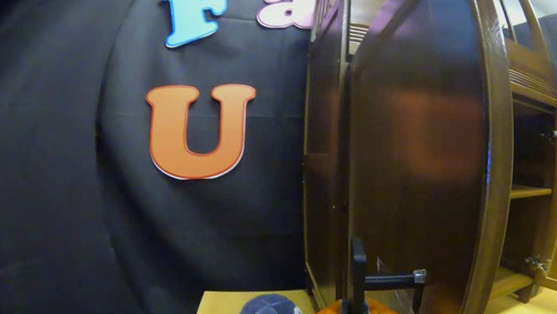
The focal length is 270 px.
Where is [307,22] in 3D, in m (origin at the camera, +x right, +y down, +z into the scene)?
(0.060, -0.507, 0.790)

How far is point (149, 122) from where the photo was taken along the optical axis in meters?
0.720

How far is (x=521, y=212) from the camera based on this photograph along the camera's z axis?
447 mm

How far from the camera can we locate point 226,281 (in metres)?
0.737

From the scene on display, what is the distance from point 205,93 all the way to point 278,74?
224 millimetres

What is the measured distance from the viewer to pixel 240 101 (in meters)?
0.757

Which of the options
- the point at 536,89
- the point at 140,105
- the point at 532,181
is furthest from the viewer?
the point at 140,105

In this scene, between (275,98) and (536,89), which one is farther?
(275,98)

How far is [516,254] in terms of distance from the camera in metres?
0.437

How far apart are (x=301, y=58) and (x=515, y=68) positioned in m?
0.596

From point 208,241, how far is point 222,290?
178 mm

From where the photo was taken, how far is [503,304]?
400 millimetres

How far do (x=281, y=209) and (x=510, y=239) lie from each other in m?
0.659

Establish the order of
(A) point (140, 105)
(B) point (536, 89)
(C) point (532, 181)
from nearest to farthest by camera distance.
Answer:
(B) point (536, 89)
(C) point (532, 181)
(A) point (140, 105)

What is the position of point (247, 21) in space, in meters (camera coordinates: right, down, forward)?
(-0.136, -0.496, 0.772)

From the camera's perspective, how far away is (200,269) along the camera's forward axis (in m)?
0.732

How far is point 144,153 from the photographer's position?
0.715 m

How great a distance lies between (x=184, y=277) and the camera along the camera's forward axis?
0.725 meters

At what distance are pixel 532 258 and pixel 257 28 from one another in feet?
3.573

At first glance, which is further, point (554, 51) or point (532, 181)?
point (554, 51)

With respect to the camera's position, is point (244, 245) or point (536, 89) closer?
point (536, 89)

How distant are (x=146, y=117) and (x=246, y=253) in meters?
0.538

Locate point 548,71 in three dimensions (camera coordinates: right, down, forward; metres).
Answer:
(0.576, -0.258, 0.342)
